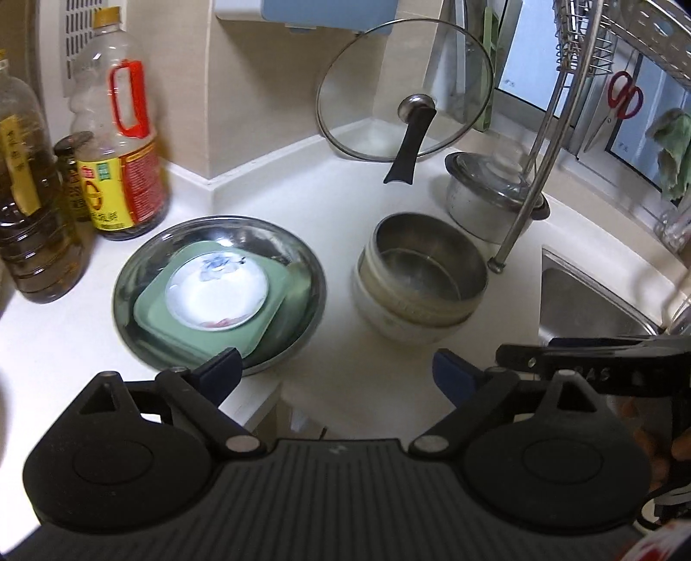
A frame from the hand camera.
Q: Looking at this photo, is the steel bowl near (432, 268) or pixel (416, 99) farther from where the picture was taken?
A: pixel (416, 99)
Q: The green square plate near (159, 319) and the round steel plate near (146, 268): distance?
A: 2.3 in
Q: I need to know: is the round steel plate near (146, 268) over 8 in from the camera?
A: yes
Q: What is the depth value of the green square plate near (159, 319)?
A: 10.8 in
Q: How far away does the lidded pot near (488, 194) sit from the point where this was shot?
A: 16.3 in
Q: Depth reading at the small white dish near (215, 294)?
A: 12.1 in
